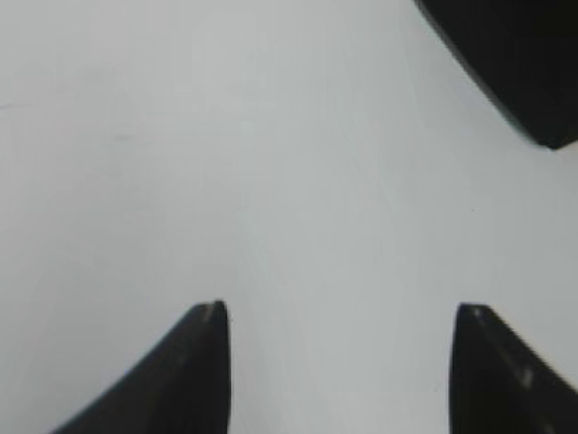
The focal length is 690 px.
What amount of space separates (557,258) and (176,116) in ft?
0.718

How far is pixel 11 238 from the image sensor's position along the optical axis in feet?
1.169

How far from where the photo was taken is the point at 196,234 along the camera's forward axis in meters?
0.358

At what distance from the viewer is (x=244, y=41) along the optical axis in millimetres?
407

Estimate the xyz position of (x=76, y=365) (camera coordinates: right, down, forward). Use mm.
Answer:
(-96, 67, 329)

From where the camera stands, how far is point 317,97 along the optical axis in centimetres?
39.2

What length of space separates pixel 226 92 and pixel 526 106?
0.176m

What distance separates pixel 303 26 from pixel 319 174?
10.1 centimetres

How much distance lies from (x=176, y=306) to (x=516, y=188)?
19.1cm

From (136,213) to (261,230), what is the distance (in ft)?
0.212

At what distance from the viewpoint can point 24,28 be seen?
409 millimetres

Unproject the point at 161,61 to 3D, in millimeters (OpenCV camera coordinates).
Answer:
(-74, -90, 400)

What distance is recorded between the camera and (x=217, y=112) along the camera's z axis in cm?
38.7

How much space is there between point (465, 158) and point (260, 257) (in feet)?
0.419

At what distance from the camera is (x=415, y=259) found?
35.5 cm

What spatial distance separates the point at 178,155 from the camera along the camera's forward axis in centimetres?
37.5

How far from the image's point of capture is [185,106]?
1.272 feet

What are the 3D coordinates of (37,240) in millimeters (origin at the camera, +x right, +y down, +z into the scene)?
(-125, 11, 356)
